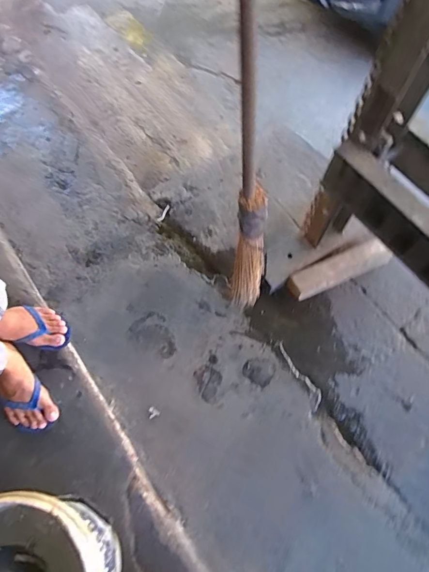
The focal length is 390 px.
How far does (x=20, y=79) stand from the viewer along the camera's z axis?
1.73m

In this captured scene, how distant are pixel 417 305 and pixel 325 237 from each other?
38.4 cm

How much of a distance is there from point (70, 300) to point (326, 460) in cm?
93.6

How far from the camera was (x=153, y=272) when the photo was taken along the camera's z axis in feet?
4.39

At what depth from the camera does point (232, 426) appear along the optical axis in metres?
1.13

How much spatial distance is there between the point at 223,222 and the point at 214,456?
0.77 meters

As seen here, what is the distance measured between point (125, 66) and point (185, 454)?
218.7cm

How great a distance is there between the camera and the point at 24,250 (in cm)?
136.7

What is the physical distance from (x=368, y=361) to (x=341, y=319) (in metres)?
0.16

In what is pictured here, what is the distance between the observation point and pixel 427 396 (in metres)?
1.19

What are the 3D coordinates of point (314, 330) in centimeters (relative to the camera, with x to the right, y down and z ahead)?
(32.6, 14.7, 126.9)

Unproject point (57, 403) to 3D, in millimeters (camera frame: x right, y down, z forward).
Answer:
(-381, 287, 943)

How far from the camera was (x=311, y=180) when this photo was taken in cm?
149.3

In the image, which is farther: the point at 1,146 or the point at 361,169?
the point at 1,146

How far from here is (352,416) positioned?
1172 millimetres

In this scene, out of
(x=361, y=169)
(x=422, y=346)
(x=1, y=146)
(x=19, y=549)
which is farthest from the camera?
(x=1, y=146)

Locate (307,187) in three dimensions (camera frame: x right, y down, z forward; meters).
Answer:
(0.353, -0.375, 1.474)

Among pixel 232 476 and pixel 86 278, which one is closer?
pixel 232 476

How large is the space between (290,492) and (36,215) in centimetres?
125.2

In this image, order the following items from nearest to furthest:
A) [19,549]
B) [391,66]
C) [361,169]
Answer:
[19,549]
[391,66]
[361,169]

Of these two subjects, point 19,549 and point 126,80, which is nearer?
point 19,549

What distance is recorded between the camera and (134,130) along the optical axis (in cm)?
187.3

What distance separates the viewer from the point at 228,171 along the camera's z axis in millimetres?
1514
